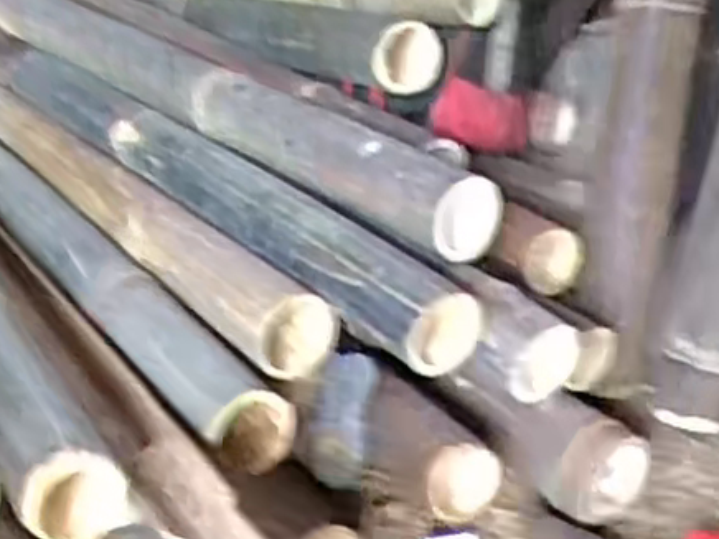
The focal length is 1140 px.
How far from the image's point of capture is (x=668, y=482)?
2.660 ft

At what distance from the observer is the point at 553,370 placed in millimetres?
698

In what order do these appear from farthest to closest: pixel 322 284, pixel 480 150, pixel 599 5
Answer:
pixel 599 5, pixel 480 150, pixel 322 284

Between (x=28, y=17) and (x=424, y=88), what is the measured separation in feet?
1.41

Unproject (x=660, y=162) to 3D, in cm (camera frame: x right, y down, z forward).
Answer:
(21.0, -7.5, 80.4)

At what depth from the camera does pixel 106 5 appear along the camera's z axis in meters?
1.15

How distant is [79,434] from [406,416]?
235mm

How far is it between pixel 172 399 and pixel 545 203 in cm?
44.8

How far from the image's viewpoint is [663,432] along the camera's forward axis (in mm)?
848

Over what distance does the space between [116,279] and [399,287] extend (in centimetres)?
23.9

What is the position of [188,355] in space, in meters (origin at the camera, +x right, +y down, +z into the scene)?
(-0.108, 0.054, 0.716)

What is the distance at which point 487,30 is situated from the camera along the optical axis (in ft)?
3.10

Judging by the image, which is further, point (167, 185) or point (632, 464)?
point (167, 185)

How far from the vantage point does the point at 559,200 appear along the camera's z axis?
1024mm

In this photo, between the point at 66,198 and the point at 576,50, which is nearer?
the point at 66,198

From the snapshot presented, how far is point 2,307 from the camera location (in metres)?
0.74

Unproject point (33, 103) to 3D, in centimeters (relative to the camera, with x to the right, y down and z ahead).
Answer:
(-30.8, -15.7, 106.3)

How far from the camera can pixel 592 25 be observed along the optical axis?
1.20m

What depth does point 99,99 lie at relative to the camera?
38.83 inches

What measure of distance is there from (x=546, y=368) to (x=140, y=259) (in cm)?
31.6

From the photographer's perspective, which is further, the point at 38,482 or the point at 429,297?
the point at 429,297

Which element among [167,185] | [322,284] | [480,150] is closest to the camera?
[322,284]

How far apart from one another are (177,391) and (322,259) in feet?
0.40
